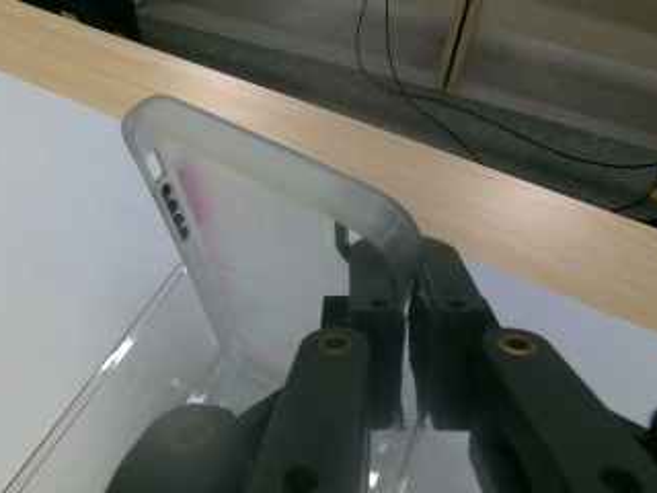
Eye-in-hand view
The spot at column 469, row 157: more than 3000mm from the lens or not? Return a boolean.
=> false
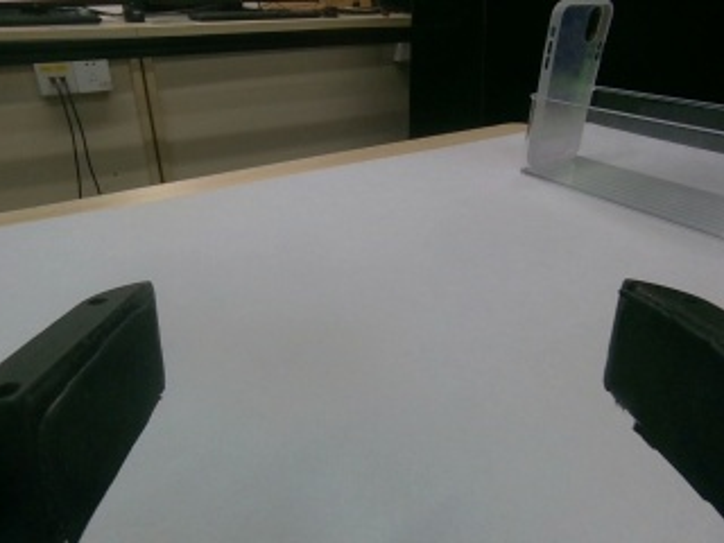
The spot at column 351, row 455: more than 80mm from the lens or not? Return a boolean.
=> true
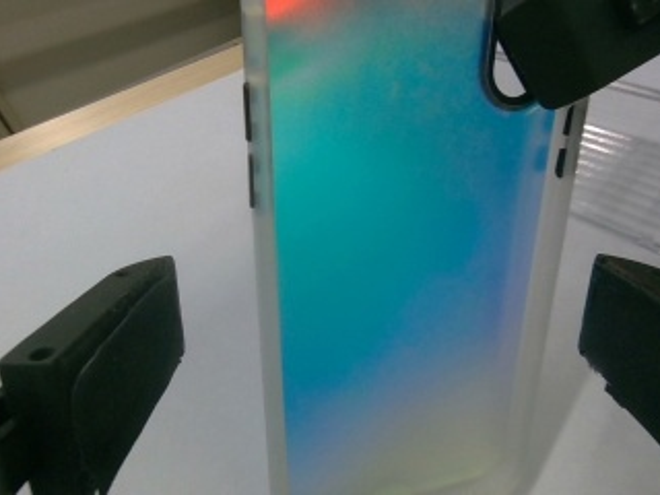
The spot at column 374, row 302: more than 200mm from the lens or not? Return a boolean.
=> false
